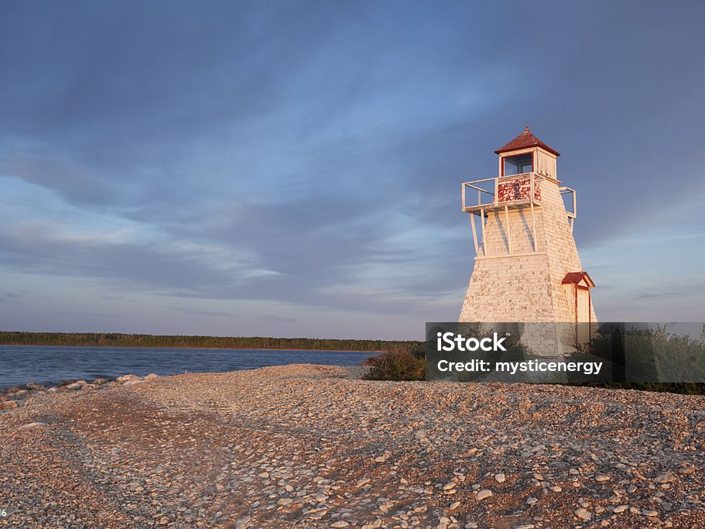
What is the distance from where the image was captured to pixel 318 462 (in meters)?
8.46

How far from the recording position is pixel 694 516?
18.1 ft

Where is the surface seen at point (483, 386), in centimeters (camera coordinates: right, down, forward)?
(312, 290, 1394)

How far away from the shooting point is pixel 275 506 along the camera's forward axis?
7.04m

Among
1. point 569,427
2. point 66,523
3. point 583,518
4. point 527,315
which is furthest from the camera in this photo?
point 527,315

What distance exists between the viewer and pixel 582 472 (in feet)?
22.7

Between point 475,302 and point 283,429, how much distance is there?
54.0ft

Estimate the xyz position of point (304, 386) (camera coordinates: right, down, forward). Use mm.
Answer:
(-1277, 3258, 15538)

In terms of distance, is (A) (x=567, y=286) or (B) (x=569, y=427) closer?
(B) (x=569, y=427)

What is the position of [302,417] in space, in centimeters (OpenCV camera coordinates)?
(-101, 307, 1170)

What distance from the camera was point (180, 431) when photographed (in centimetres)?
1148

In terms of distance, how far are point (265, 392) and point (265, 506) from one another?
8.79 m

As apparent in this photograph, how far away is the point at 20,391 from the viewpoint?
22.8 metres

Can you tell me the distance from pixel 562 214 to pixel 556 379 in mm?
12502

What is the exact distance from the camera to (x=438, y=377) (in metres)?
18.6

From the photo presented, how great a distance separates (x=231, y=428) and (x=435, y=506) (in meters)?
5.84

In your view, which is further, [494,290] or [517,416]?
[494,290]

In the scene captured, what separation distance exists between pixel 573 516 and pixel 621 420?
13.1 feet

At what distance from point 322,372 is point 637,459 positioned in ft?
60.5

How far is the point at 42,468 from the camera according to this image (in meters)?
9.47

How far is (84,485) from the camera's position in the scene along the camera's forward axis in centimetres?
850

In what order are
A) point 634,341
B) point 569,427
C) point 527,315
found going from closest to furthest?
1. point 569,427
2. point 634,341
3. point 527,315
